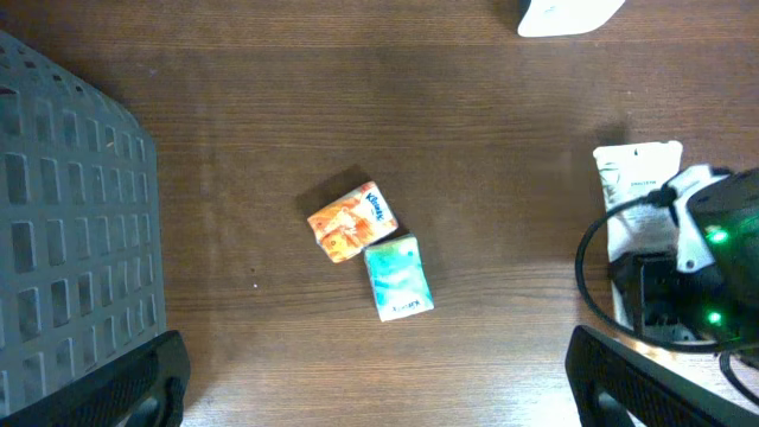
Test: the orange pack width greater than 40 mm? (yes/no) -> Yes
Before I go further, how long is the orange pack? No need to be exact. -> About 75 mm
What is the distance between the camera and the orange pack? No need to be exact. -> About 373 mm
